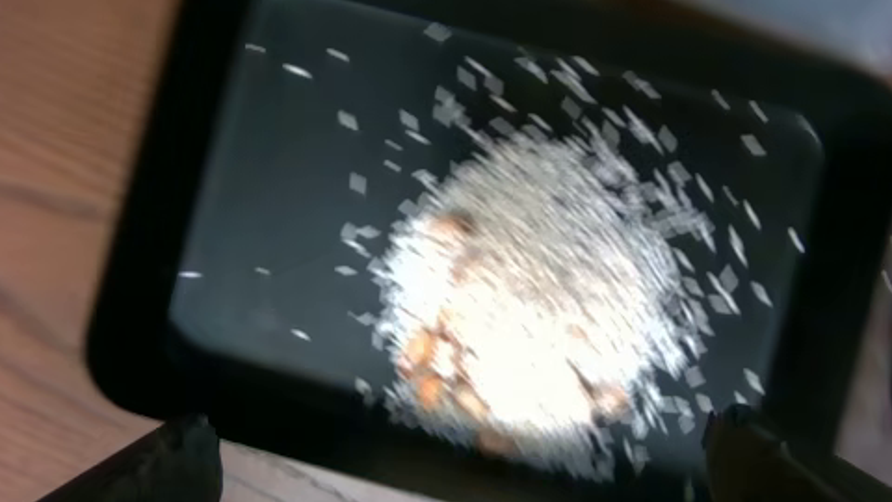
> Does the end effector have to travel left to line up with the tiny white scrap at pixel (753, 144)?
nope
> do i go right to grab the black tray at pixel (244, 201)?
nope
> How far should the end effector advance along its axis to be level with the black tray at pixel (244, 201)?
16.5 centimeters more.
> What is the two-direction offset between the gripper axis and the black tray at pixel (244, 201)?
You'd move 9.1 centimeters to the left and 3.1 centimeters down.
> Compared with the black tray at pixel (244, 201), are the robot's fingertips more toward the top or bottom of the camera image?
The robot's fingertips are nearer the bottom of the camera image than the black tray at pixel (244, 201).
